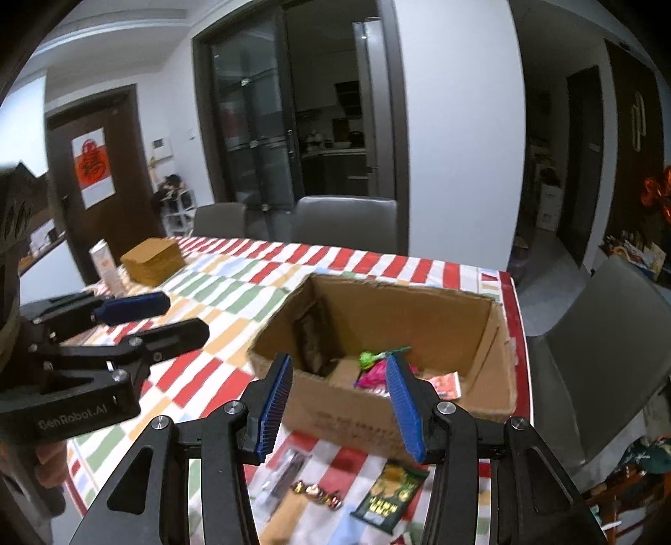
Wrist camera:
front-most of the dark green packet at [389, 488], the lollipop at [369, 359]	the dark green packet
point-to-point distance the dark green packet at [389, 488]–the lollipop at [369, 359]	17.7 cm
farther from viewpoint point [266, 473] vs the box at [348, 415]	point [266, 473]
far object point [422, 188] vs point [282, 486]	point [422, 188]
